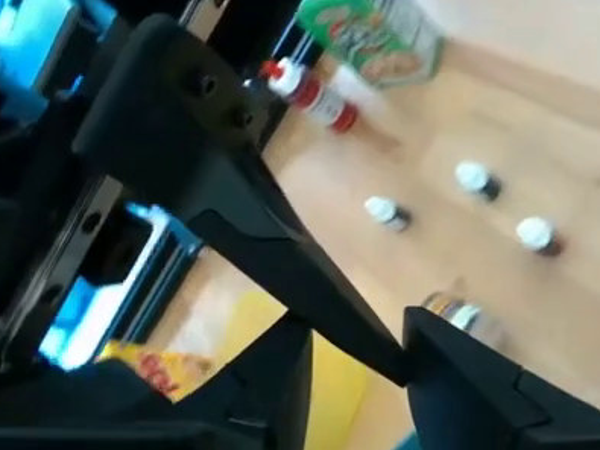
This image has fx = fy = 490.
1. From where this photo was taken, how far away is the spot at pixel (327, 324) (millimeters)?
About 97 millimeters.
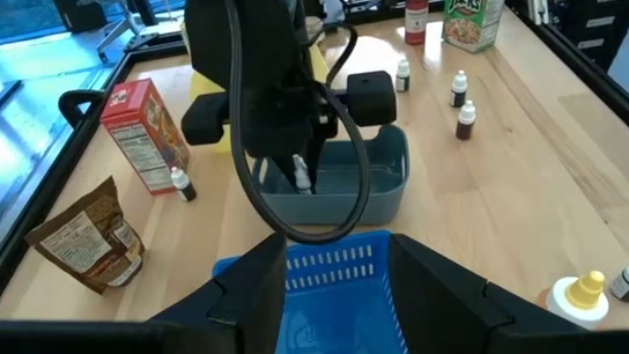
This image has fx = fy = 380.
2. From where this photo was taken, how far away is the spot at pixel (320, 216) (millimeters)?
About 376 millimeters.
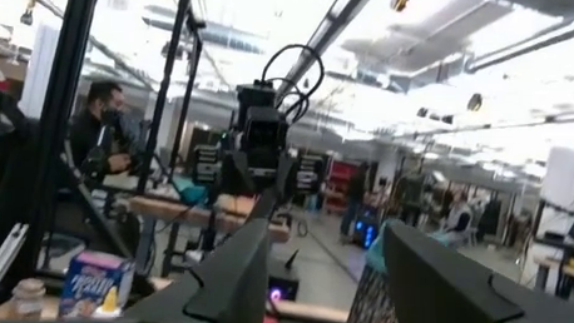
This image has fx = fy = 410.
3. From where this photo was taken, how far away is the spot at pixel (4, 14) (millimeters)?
About 4004 millimeters.
